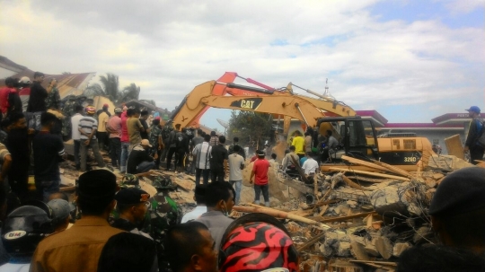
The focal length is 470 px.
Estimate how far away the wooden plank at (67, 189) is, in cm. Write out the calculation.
Opposite edges: (59, 189), (75, 188)
True span ~ 32.0 cm
Span in pixels = sqrt((75 - 59)**2 + (189 - 188)**2) = 16 px
Depth = focal length * true span / span in pixels = 470 * 32.0 / 16 = 940.0 cm
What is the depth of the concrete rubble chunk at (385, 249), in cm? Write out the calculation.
Opposite edges: (383, 236), (383, 258)
True span ~ 31.5 cm
Span in pixels = 258 - 236 = 22 px
Depth = focal length * true span / span in pixels = 470 * 31.5 / 22 = 673.0 cm
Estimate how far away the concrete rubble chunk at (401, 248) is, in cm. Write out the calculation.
Opposite edges: (393, 255), (409, 243)
True span ~ 27.8 cm
Span in pixels = sqrt((409 - 393)**2 + (255 - 243)**2) = 20 px
Depth = focal length * true span / span in pixels = 470 * 27.8 / 20 = 653.3 cm
